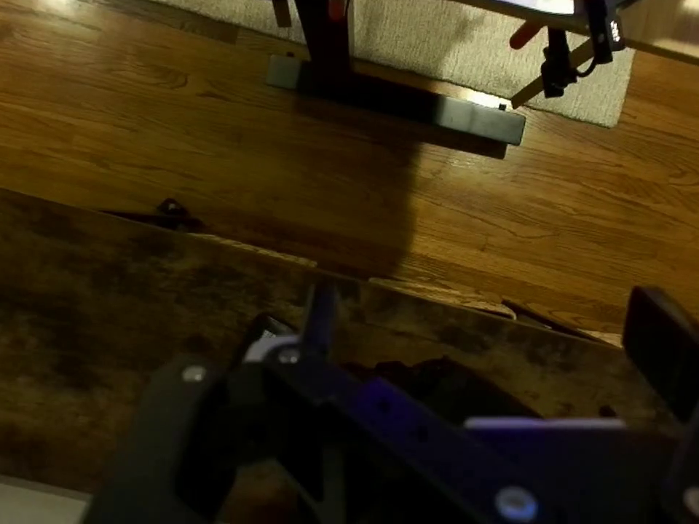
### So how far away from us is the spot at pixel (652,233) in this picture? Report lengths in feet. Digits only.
4.8

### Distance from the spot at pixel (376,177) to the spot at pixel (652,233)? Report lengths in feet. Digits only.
2.6

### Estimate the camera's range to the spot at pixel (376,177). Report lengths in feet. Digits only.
4.8

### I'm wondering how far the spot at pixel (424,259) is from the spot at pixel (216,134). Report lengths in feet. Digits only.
2.1

